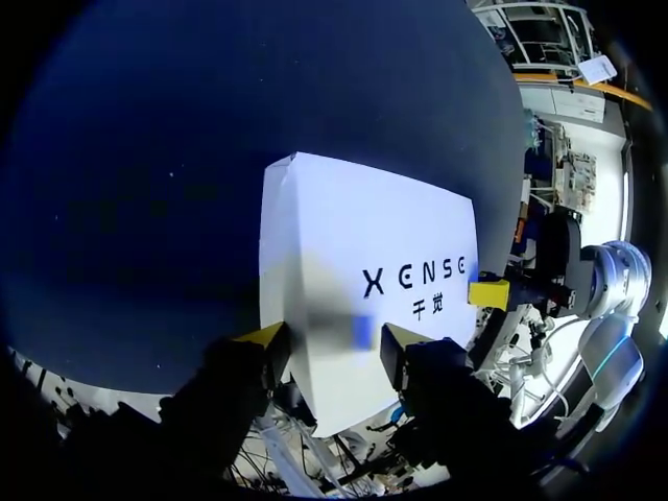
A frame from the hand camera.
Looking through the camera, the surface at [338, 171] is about 11 cm away.
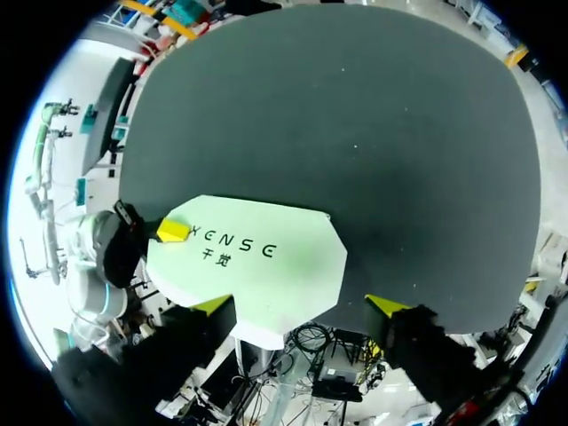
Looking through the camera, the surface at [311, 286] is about 17 cm away.
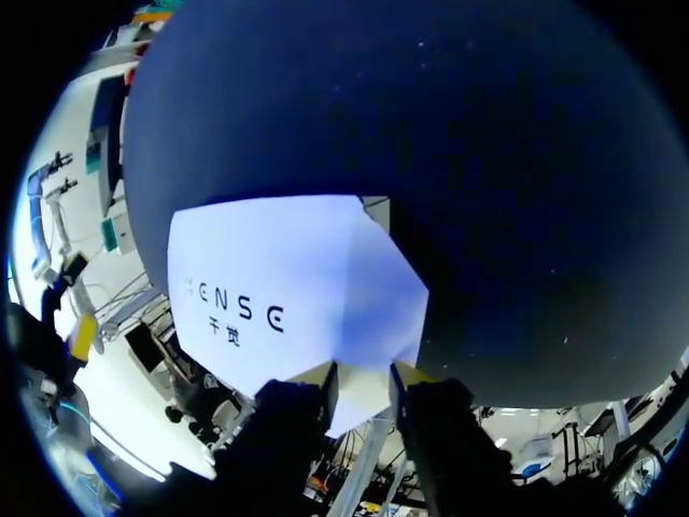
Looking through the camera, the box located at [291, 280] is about 12 cm away.
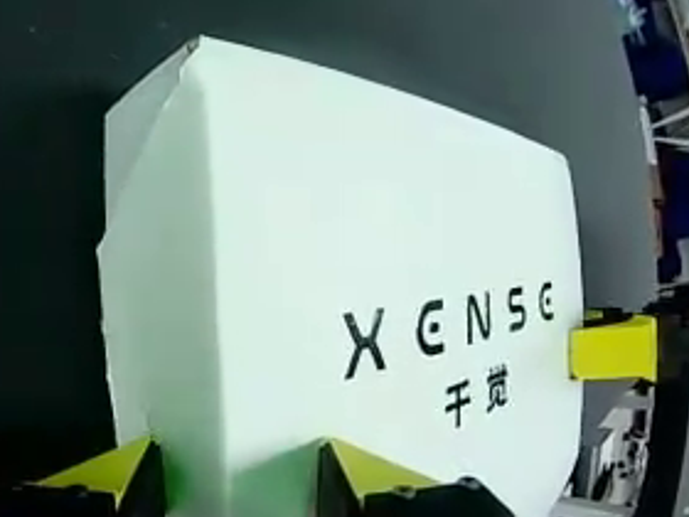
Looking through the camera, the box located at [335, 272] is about 12 cm away.
